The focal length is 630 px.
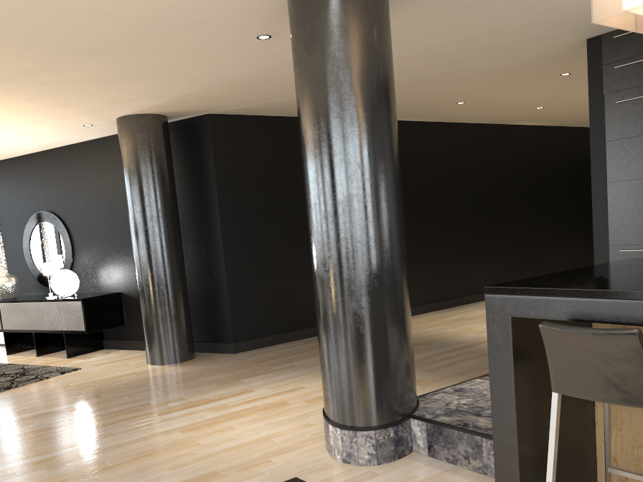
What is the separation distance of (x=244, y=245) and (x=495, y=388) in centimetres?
513

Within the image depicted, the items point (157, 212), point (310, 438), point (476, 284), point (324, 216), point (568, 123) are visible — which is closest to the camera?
point (324, 216)

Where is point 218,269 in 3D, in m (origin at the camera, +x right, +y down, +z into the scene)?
(-1.19, 0.33, 7.33)

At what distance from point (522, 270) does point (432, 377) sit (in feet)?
18.7

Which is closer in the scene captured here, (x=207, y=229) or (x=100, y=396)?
(x=100, y=396)

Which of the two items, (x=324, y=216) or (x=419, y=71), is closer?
(x=324, y=216)

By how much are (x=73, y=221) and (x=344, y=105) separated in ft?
20.3

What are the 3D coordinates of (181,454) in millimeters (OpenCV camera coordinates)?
(-900, 1372, 3963)

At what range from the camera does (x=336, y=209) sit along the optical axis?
3499 mm

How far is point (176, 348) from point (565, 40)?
4893 millimetres

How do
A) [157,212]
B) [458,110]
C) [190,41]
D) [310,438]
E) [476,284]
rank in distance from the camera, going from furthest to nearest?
[476,284]
[458,110]
[157,212]
[190,41]
[310,438]

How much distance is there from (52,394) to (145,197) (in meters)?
2.27

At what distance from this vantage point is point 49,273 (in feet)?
27.7

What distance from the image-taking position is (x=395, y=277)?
3.61 metres

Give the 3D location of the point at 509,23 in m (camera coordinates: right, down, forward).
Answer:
(1.39, -1.60, 4.88)

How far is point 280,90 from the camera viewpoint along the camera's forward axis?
644cm

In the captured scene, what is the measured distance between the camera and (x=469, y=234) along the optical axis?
979cm

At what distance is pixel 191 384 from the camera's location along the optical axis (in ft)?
19.4

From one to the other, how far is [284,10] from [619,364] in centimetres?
303

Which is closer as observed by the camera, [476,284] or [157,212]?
[157,212]

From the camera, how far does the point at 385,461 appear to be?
3510 mm

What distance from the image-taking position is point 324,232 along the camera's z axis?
3.56 metres

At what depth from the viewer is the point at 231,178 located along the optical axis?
7.38m
